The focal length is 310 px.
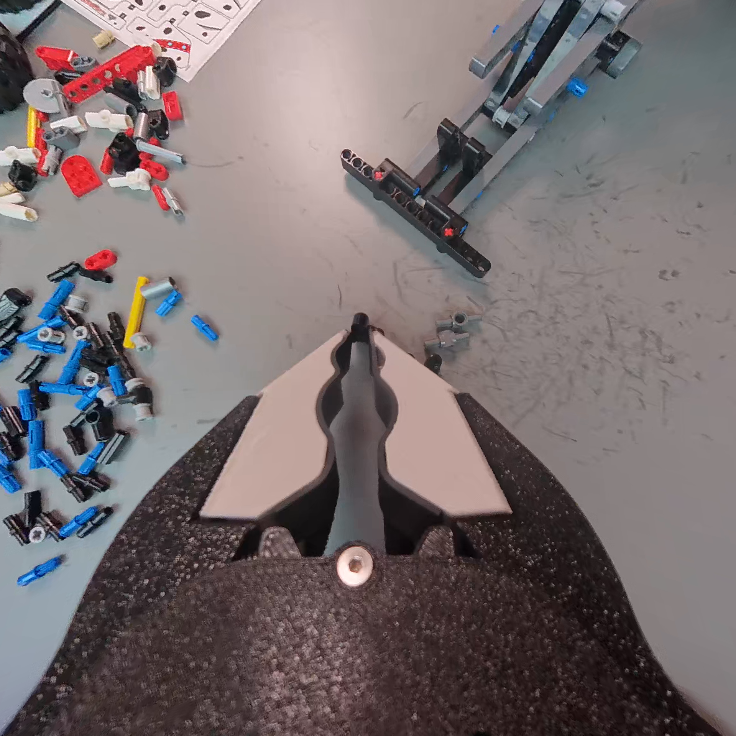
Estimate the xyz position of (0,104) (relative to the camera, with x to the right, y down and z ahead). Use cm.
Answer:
(-21.8, -15.6, 18.3)

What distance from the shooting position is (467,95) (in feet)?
0.61

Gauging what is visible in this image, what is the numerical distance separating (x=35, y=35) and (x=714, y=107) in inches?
16.65

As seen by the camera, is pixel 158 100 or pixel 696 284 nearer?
pixel 696 284

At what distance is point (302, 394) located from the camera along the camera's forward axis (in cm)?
9.6

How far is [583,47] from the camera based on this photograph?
13.6 centimetres

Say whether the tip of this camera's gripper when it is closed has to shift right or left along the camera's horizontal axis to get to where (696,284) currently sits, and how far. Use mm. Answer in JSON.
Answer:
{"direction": "right", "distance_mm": 173}

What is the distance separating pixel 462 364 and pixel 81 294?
0.21 m

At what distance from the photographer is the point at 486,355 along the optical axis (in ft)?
0.53

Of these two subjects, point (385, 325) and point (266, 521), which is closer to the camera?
point (266, 521)

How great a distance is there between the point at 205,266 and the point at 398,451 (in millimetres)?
158

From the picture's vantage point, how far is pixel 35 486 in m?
0.15

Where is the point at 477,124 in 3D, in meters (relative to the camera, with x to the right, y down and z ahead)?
(0.064, -0.144, 0.182)

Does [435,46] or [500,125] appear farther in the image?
[435,46]

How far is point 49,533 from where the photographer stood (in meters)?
0.15

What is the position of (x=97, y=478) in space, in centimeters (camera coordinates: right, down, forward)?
(-13.3, 5.5, 15.2)

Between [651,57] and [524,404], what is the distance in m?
0.23

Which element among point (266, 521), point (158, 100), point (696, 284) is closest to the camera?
point (266, 521)

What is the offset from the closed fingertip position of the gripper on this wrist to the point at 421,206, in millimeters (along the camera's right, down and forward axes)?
(28, -70, 9)

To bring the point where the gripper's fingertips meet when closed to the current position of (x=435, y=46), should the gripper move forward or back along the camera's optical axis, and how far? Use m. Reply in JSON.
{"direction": "forward", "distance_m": 0.039}

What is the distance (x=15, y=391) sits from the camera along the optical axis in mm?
162

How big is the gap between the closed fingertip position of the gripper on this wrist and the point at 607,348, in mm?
123

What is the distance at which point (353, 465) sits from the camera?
0.15 meters

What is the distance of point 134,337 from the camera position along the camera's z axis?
15.9 cm

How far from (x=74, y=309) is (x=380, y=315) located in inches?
6.41

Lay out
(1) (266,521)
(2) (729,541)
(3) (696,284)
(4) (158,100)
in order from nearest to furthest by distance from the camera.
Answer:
(1) (266,521)
(2) (729,541)
(3) (696,284)
(4) (158,100)

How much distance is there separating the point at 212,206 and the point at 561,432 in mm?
226
